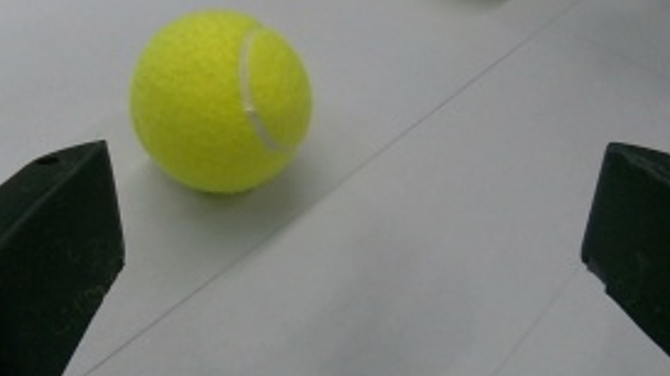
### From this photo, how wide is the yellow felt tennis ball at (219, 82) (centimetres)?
Just about 6.3 centimeters.

